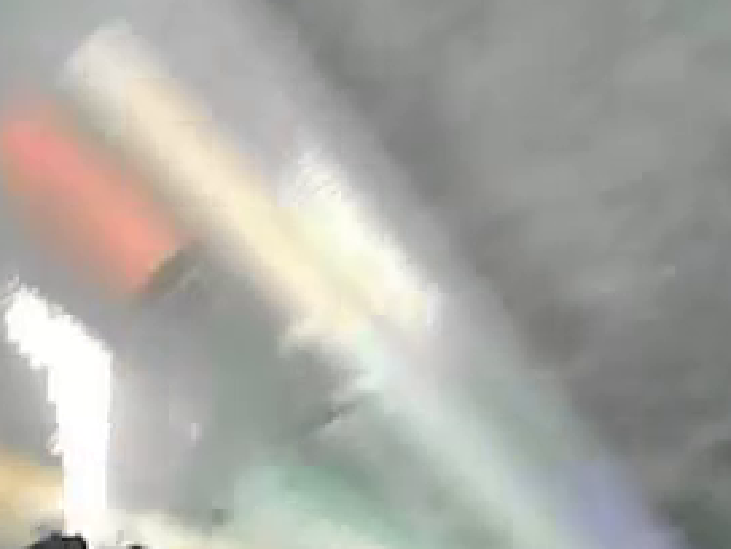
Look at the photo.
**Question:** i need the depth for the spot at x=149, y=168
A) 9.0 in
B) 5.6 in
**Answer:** A

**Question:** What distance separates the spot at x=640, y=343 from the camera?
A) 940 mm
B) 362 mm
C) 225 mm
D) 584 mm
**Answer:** C

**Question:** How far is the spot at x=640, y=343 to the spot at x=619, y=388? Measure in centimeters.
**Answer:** 0.9 cm

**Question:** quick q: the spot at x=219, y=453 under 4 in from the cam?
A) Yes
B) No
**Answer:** B

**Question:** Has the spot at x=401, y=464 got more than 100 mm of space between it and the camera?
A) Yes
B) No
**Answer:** A

